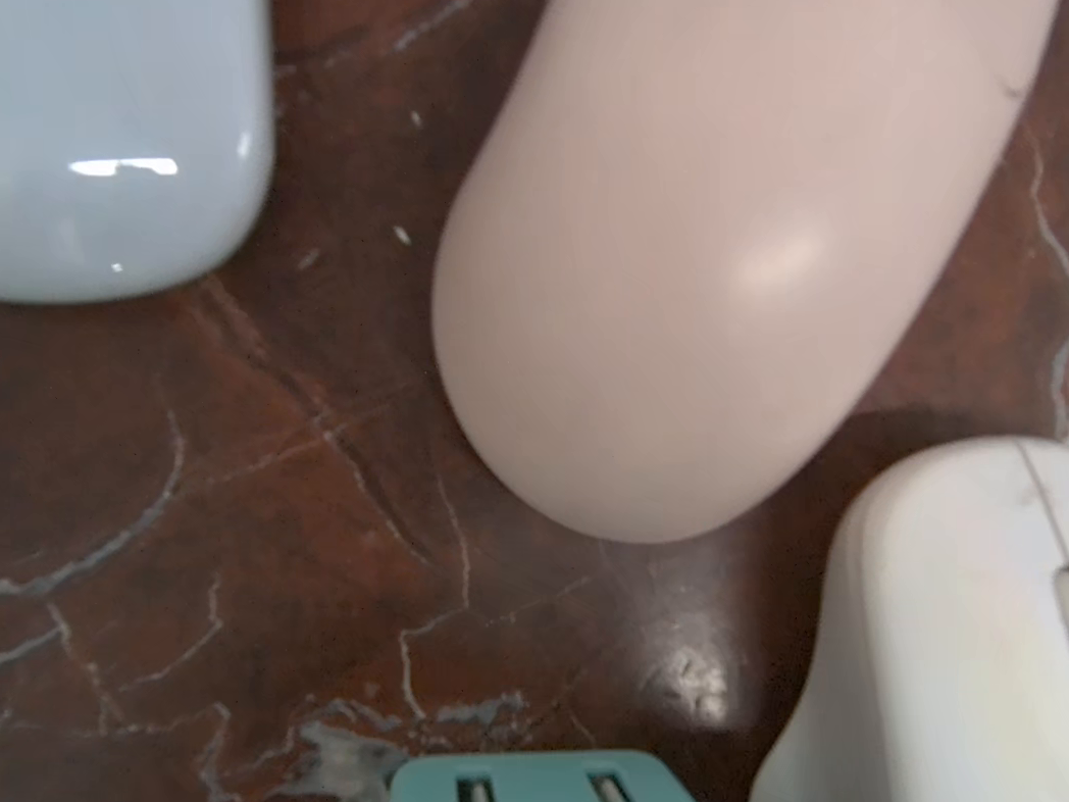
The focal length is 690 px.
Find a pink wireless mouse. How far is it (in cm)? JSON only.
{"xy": [740, 154], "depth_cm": 6.8}
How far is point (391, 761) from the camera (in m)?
0.102
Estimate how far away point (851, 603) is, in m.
0.096
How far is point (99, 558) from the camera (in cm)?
9.5
